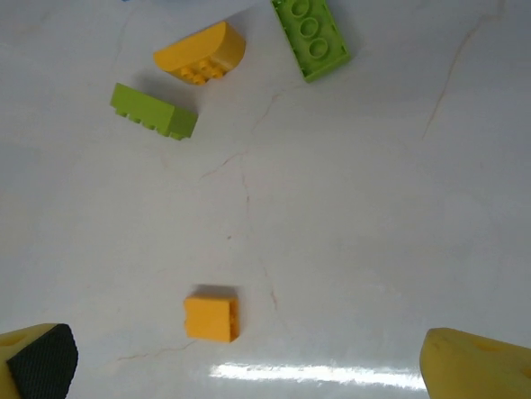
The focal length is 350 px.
(1) Should a rope on the lime green brick at pixel 174,122 be pulled rightwards to centre it in the frame?
Solution: Yes
(2) With a gradient filter shading the lower part of the frame, which of the lime green brick at pixel 174,122 or the orange lego at pixel 203,56 receives heavier shading?
Solution: The lime green brick
(3) Suppose the image is rotated 180 degrees. Which of the lime green brick at pixel 174,122 or the orange lego at pixel 203,56 would end up nearer the bottom edge?
Solution: The orange lego
(4) With pixel x increasing to the right, is the image centre's x minus the lime green brick at pixel 174,122's x-coordinate positive or negative?
Solution: Positive
